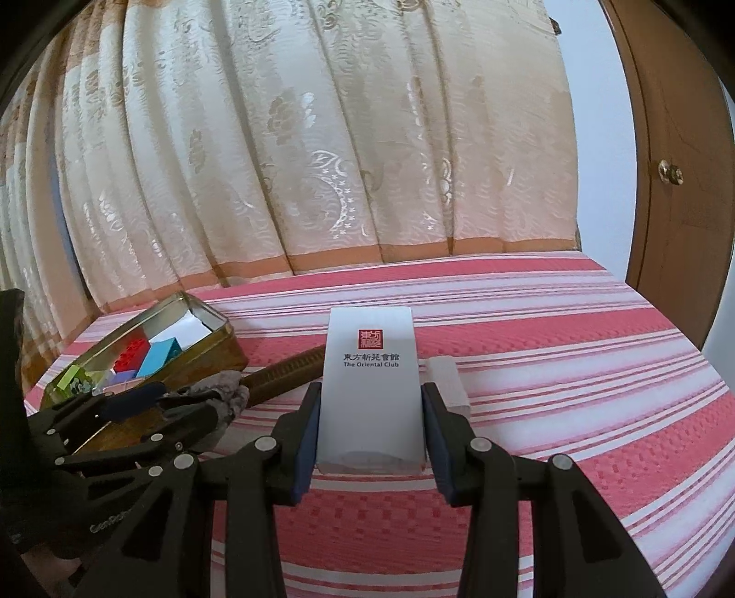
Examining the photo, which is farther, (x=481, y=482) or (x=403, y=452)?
(x=403, y=452)

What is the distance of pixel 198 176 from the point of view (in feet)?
1.253

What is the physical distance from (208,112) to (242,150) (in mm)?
96

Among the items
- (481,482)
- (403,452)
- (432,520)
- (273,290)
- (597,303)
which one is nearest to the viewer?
(481,482)

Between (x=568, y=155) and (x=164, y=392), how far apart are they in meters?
0.581

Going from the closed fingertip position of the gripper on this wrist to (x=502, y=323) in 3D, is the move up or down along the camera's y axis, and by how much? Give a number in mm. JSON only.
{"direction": "up", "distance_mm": 29}

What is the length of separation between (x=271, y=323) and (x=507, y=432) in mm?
283

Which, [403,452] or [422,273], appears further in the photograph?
[422,273]

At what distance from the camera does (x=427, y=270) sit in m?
0.407

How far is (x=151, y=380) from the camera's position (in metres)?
0.181

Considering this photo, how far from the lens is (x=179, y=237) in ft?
1.352

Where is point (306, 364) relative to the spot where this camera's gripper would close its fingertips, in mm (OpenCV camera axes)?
(-57, 4, 107)

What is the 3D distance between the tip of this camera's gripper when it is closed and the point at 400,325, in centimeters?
3.5

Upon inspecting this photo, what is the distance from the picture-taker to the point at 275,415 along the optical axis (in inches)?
8.13

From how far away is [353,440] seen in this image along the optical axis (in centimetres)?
9.7

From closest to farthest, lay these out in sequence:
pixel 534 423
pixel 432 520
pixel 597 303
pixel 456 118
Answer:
pixel 432 520 → pixel 534 423 → pixel 597 303 → pixel 456 118

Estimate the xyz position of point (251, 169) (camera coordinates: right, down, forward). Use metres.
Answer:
(-0.186, -0.229, 0.368)

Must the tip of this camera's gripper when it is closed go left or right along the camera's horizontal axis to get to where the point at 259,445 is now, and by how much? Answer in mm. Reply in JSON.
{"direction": "left", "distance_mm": 34}

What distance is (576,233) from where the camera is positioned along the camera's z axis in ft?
1.313

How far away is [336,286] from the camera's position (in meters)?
0.402

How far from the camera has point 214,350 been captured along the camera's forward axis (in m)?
0.231

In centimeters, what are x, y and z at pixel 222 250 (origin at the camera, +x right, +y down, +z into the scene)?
(-27.3, -12.1, 45.6)

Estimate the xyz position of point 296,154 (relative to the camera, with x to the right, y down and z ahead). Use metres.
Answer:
(-0.112, -0.240, 0.360)

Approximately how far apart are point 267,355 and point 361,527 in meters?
0.200

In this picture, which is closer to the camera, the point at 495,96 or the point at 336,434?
the point at 336,434

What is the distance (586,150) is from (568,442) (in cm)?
46.3

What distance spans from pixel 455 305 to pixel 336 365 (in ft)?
0.745
